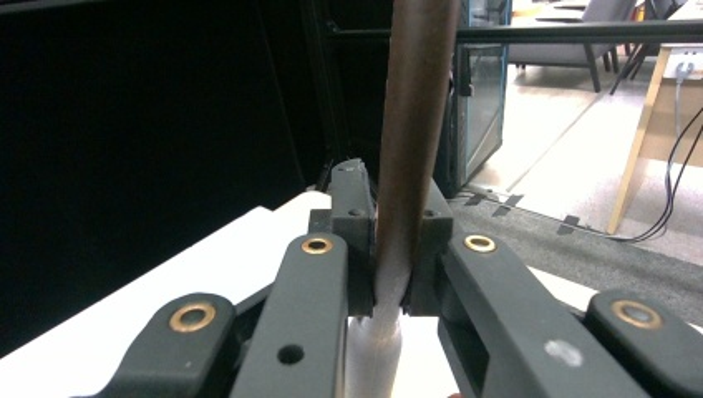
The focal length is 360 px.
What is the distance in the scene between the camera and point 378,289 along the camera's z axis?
8.8 cm

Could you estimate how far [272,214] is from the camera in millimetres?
558

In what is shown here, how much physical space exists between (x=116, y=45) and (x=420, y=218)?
1089 mm

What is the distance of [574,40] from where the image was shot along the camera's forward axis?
0.786 meters

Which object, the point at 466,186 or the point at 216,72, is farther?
the point at 466,186

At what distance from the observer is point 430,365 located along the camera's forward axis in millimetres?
313

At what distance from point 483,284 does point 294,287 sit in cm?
3.4

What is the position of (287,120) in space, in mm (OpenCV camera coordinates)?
(-237, -302, 1361)

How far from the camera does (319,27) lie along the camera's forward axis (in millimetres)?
1236

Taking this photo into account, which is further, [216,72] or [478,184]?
[478,184]

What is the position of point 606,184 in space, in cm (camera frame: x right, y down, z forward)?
(118.5, -7.0, 165.4)

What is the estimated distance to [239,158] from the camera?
1256 mm

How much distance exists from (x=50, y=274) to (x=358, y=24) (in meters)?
1.203

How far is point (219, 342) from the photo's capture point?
0.180 feet

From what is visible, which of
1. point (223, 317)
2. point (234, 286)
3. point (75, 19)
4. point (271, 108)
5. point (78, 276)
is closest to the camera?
point (223, 317)

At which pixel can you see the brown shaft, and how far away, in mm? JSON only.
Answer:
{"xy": [413, 140], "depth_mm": 64}

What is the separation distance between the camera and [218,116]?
1.155m

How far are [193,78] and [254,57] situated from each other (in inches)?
8.90
